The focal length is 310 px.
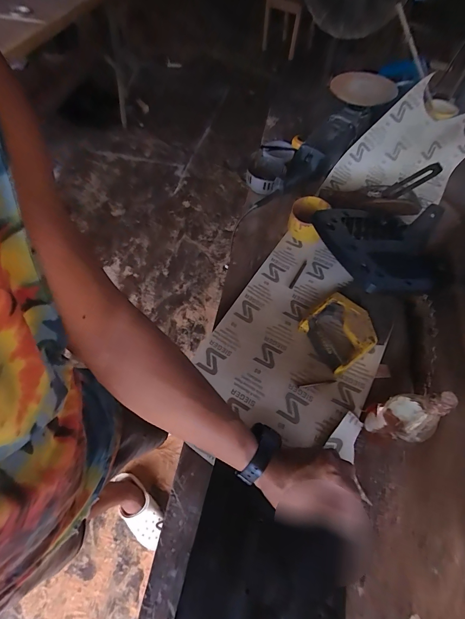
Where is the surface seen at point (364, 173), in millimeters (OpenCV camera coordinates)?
(400, -411, 962)

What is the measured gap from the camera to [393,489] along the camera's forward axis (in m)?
0.490

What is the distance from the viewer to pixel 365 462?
50.9 centimetres

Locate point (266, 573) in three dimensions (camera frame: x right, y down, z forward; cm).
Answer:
(4.2, 33.0, 38.6)

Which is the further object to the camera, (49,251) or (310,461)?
(310,461)

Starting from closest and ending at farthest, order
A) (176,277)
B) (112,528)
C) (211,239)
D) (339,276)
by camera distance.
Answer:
(339,276), (112,528), (176,277), (211,239)

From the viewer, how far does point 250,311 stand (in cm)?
66.7

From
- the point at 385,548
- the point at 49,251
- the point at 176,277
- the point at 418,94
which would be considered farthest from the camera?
the point at 176,277

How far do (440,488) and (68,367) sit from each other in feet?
1.885

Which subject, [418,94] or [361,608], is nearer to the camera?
[361,608]

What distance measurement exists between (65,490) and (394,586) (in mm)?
445

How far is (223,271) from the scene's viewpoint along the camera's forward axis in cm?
197.4

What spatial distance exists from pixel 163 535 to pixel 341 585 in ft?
0.797

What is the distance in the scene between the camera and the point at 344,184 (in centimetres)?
96.9

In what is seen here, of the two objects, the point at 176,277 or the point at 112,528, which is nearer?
the point at 112,528

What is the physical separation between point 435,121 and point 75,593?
1.895m

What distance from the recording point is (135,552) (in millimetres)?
1131

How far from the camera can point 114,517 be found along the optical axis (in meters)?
1.184

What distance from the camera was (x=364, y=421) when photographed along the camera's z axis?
1.722 ft

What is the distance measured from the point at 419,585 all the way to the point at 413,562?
0.024 metres

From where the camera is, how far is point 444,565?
44.0cm

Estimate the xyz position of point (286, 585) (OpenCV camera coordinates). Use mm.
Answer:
(66, 335, 376)

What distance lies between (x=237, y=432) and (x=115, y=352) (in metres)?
0.176
